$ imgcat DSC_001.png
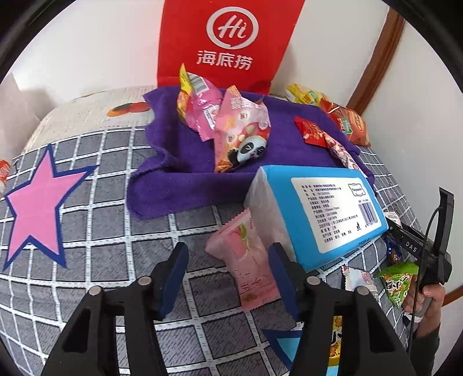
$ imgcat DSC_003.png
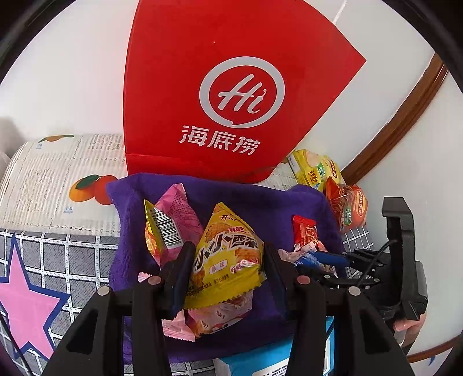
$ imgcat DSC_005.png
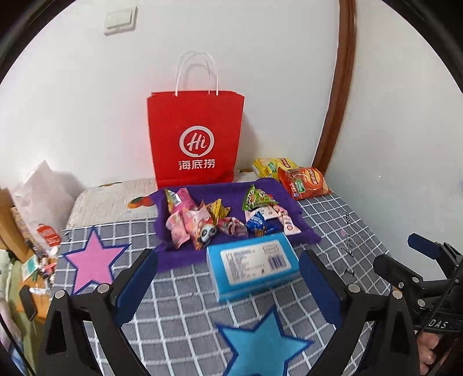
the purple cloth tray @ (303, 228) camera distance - 39.3 cm
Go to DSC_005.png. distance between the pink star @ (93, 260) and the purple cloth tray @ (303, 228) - 49.2 cm
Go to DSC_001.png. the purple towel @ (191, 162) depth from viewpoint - 19.7 cm
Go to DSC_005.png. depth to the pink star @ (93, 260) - 29.1 cm
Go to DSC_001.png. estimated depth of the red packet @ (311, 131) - 28.7 cm
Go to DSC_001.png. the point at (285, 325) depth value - 12.2 cm
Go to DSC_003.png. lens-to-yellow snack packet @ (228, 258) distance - 8.6 cm
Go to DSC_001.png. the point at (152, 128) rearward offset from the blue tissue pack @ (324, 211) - 4.5 cm
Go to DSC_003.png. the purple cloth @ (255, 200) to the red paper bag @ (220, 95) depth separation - 11.9 cm
